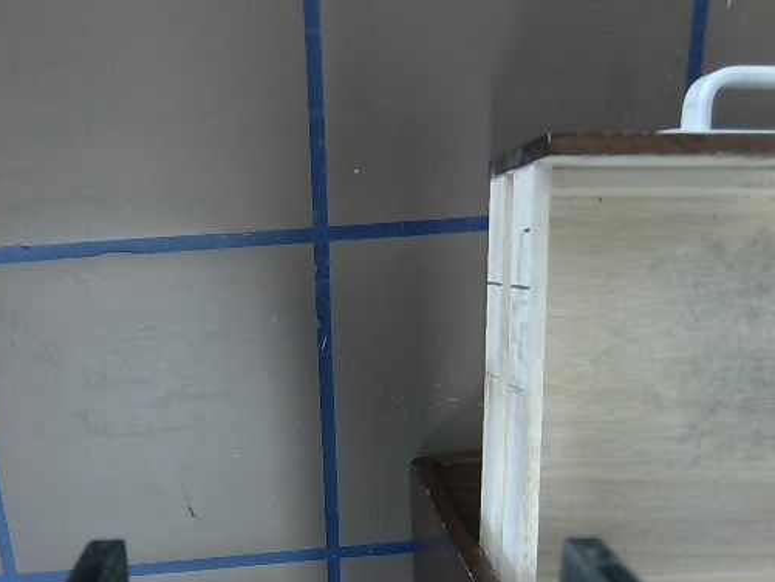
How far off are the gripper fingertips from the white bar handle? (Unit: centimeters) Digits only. 30.8
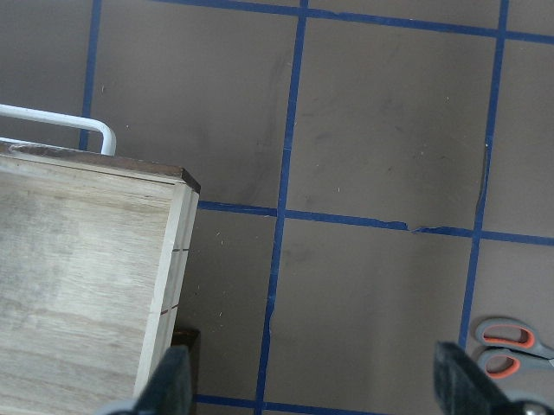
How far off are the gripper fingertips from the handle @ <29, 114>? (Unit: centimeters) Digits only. 34.3
